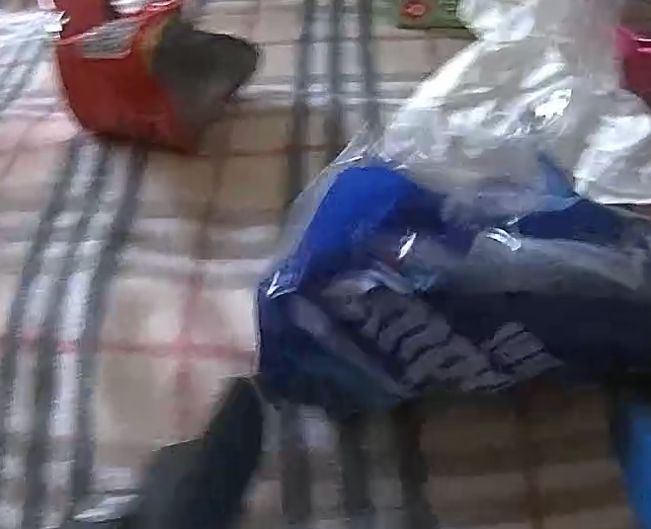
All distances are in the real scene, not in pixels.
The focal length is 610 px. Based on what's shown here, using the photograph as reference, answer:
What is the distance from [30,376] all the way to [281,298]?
0.09m

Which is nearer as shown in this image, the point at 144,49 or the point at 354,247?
the point at 354,247

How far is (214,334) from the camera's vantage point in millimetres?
156

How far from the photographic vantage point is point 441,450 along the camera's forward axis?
13.7cm

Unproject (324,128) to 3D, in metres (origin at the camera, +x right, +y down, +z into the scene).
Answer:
(-0.001, -0.047, 0.210)

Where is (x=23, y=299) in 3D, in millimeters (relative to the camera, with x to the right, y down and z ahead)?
(-90, 11, 166)

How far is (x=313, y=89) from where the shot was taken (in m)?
0.23

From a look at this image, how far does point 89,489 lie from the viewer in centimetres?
13.4

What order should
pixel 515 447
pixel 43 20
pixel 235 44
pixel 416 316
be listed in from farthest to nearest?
pixel 43 20 > pixel 235 44 > pixel 515 447 > pixel 416 316

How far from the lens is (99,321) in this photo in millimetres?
159

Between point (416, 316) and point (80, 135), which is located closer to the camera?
point (416, 316)

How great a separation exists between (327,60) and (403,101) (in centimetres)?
4.3

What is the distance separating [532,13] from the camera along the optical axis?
14.0 cm

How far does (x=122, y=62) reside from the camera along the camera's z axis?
172mm

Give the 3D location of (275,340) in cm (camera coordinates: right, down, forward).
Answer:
(-0.9, 1.4, 11.2)

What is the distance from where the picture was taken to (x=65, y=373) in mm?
151

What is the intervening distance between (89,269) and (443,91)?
113 mm

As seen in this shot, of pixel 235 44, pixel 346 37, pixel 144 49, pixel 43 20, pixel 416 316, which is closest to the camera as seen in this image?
pixel 416 316

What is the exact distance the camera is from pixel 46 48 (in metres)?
0.27

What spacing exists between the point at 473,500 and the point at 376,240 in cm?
6.8

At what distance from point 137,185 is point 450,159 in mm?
102

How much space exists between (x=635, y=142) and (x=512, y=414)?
73 mm

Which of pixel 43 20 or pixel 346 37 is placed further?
pixel 43 20
